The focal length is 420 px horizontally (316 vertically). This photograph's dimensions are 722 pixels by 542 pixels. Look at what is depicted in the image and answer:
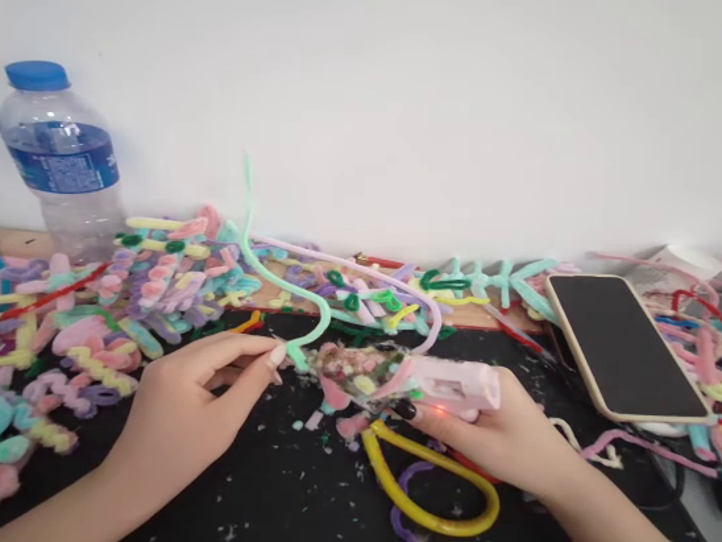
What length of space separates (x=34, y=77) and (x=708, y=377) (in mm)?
579

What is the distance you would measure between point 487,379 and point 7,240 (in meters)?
0.451

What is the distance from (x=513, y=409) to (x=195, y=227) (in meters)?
0.284

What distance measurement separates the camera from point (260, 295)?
0.395 m

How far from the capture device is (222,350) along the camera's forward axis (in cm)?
25.9

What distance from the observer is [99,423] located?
0.964ft

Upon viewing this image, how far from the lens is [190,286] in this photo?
33.0 centimetres

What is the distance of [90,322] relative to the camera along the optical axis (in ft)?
1.038

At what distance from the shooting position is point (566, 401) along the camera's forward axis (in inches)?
14.85

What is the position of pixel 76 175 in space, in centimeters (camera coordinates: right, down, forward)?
(-20.4, -9.1, 27.8)

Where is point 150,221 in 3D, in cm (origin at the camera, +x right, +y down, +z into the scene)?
(-17.8, -5.6, 33.9)

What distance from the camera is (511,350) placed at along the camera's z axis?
0.409 metres

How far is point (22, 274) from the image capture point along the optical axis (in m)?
0.346

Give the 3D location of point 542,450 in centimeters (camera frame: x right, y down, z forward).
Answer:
(10.2, 13.2, 26.8)

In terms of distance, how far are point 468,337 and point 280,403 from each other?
0.187m

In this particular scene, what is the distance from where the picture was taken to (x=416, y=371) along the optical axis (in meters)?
0.247
